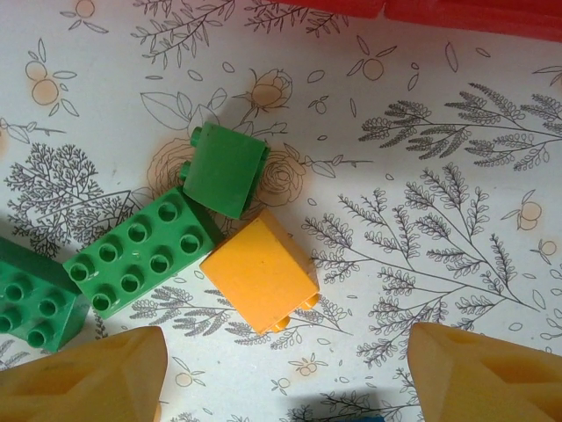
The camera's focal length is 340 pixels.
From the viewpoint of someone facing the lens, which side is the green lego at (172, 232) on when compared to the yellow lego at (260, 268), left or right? Right
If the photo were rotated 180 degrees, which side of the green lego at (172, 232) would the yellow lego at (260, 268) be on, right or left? Left
